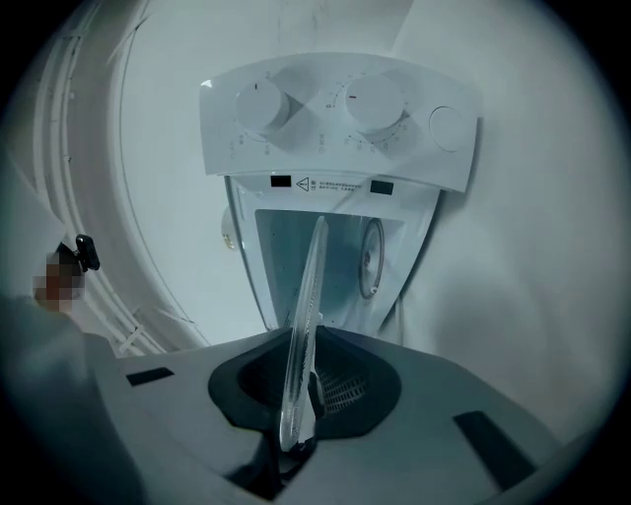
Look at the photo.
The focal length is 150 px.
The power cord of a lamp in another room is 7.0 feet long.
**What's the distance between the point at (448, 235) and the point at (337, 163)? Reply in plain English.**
Roughly 5.7 in in a straight line.

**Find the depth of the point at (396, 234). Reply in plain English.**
6.9 in, roughly.

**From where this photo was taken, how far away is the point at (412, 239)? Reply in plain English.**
Its depth is about 6.2 in.

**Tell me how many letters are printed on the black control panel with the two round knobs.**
The control panel with the two round knobs is white, not black, and its small print is too unclear to count.

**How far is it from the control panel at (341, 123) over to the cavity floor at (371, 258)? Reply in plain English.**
Looks like 10.6 in.

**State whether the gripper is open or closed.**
The gripper appears closed on the edge of a clear glass plate.

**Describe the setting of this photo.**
Beside an open white microwave-like appliance, near pale walls

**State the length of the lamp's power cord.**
The lamp's power cord is 7.0 feet long.

